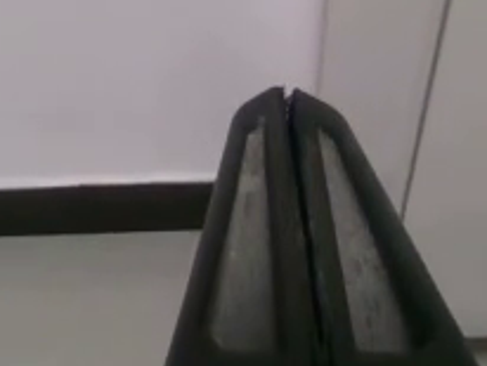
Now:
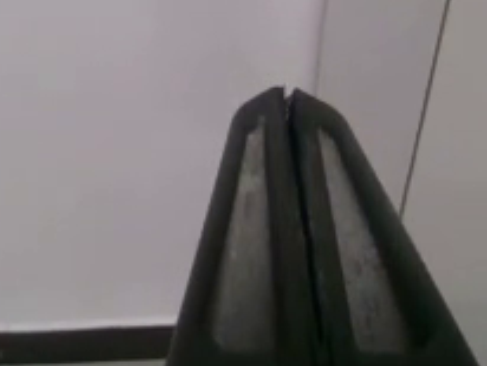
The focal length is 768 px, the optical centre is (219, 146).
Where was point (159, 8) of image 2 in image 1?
out of view
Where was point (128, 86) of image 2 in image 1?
out of view
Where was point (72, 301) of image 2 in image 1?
[45, 148]
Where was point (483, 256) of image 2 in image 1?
out of view
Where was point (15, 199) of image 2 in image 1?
out of view
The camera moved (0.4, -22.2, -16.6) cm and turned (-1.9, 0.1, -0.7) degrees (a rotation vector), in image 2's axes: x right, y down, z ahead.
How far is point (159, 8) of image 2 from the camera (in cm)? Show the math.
Same point in image 1: out of view, so can't triangulate
Estimated depth ≈ 71.6 cm
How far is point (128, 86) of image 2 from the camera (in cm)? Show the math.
Same point in image 1: out of view, so can't triangulate
Estimated depth ≈ 76.6 cm
